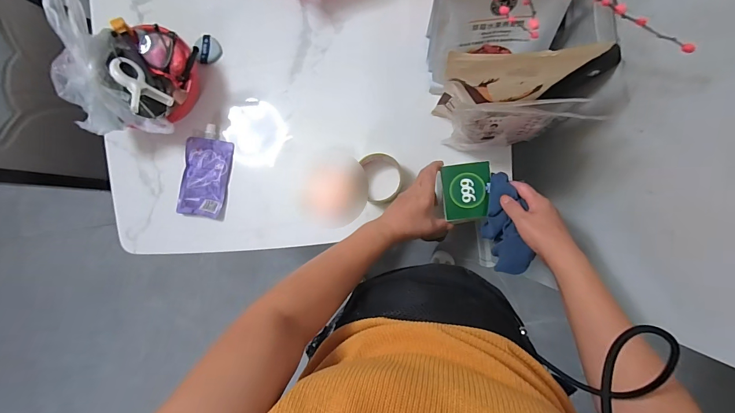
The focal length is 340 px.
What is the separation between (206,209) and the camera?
0.622 m

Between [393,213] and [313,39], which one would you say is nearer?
[393,213]

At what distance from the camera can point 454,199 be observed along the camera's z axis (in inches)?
20.41

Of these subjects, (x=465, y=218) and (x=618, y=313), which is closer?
(x=618, y=313)

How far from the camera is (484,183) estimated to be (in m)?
0.514

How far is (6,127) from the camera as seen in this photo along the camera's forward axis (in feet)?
2.045

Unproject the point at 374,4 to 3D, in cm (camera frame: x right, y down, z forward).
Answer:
(1.4, -38.1, 63.4)

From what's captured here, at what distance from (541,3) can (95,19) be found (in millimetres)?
827

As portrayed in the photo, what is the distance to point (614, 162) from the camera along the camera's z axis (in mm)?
474

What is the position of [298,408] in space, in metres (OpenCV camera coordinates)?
(-0.048, 0.140, 0.234)

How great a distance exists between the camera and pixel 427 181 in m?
0.505

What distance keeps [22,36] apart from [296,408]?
33.99 inches

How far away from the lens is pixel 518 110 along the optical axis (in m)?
0.441

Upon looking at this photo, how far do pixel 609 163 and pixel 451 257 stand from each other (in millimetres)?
865

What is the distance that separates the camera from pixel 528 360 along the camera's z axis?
0.358 m

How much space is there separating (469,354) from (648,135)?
35.6 cm

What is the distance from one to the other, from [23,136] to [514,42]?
0.912m

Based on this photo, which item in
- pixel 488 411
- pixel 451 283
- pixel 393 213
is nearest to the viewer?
pixel 488 411

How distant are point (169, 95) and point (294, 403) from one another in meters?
0.544

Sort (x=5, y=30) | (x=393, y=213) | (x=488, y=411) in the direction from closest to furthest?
(x=488, y=411) → (x=393, y=213) → (x=5, y=30)

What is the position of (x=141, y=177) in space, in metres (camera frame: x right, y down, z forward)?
(-0.445, -0.056, 0.662)

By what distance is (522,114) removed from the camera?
440 mm
